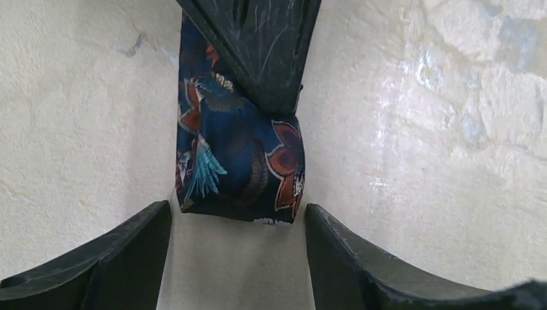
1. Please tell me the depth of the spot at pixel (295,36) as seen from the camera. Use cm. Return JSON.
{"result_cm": 11.4}
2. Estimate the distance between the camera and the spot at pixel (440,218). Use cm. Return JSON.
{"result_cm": 16.1}
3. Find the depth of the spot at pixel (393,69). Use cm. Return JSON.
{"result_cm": 16.1}
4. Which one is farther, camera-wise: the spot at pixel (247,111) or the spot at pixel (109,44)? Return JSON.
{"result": "spot at pixel (109,44)"}
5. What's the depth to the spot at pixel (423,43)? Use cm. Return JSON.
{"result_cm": 16.2}
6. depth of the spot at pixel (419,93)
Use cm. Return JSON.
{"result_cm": 16.2}
